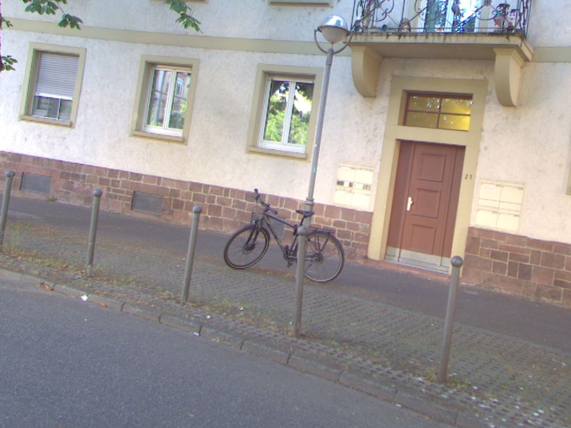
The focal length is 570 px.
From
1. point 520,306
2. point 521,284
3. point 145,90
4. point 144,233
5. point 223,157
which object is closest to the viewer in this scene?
point 520,306

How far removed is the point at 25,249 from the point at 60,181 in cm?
578

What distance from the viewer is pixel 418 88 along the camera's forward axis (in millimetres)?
10095

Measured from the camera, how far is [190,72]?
12.8 m

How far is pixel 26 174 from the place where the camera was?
14052mm

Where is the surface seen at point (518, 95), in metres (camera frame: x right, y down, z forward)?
(3.89, -1.90, 9.04)

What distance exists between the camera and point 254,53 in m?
11.8

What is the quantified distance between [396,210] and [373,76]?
2447 millimetres

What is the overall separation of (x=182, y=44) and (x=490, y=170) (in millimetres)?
7238

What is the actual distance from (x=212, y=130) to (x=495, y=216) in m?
6.20

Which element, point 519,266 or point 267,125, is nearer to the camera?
point 519,266

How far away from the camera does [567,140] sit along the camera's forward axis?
28.2 ft

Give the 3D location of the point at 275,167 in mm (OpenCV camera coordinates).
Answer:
(-182, -911, 11626)

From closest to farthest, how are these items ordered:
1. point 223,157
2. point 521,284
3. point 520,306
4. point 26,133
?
point 520,306
point 521,284
point 223,157
point 26,133

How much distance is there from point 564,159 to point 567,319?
248 cm

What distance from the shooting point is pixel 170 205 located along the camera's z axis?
1268 centimetres

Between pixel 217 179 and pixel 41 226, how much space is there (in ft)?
11.2

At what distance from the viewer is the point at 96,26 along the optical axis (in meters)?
13.5

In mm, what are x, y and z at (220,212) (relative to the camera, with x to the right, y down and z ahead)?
(-1332, -39, 12167)

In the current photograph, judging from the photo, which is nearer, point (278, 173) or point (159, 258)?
point (159, 258)

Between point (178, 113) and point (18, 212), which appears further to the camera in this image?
point (178, 113)

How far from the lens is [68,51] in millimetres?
13731

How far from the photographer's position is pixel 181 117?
13.3 m
